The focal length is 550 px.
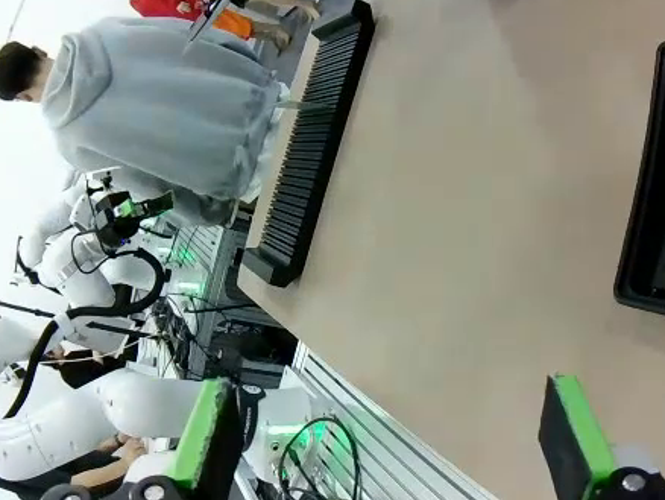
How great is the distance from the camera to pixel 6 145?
13.768ft

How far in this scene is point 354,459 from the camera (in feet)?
2.89

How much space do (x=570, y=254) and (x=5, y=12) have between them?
5.03m

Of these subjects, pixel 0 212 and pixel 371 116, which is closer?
pixel 371 116

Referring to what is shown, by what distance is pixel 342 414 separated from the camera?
0.95m

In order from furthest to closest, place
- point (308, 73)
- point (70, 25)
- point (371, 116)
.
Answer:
point (70, 25) > point (308, 73) > point (371, 116)

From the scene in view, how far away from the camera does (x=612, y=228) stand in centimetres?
36.8

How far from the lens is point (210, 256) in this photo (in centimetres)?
208.0

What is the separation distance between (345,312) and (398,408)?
7.14 inches

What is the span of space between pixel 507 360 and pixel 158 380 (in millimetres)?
679

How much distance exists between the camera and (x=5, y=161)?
4.23 meters

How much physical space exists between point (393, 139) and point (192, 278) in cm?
159.7

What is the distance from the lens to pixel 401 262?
61.9 cm

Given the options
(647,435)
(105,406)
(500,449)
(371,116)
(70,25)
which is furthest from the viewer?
(70,25)

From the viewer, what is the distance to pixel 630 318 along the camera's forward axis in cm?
33.8

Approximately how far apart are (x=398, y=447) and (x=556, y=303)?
47.4 cm

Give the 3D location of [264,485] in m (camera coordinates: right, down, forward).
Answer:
(-0.150, 0.502, 1.092)

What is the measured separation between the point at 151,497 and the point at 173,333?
224.2cm

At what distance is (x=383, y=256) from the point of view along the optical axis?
2.155ft

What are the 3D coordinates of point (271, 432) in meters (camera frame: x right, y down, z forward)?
(-0.118, 0.340, 0.980)

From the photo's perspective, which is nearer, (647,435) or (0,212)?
(647,435)

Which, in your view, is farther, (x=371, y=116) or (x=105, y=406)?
(x=105, y=406)

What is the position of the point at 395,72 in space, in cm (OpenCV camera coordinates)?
(8.7, -25.1, 74.0)
